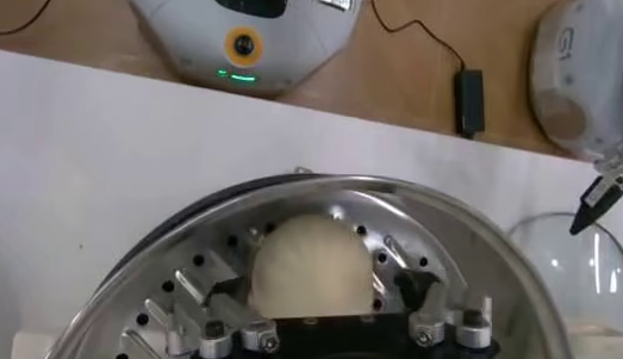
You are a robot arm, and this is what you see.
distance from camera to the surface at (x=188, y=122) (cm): 36.4
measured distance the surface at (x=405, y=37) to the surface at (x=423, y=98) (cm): 19.6
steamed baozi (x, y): (x=311, y=266)
